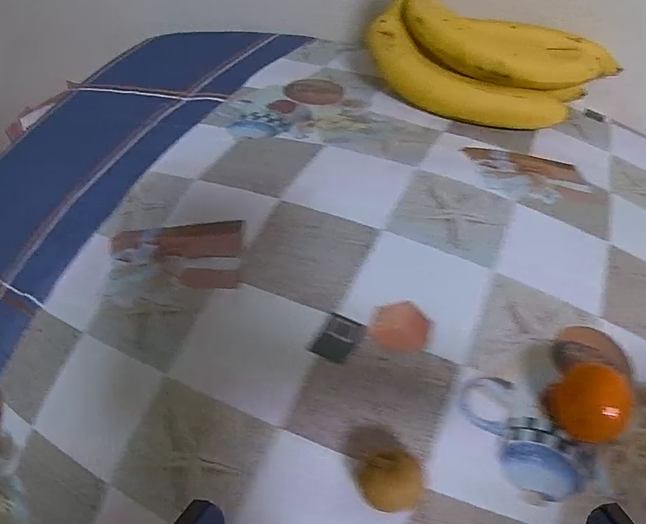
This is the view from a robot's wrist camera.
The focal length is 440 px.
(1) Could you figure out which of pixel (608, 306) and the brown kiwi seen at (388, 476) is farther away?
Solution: That's pixel (608, 306).
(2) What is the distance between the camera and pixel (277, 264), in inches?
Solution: Roughly 9.3 inches.
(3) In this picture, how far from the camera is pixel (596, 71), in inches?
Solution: Roughly 11.0 inches from the viewpoint.
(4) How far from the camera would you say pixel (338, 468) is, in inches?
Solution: Its depth is about 6.6 inches.
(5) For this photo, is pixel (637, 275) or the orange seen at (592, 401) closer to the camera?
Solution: Pretty sure it's the orange seen at (592, 401).
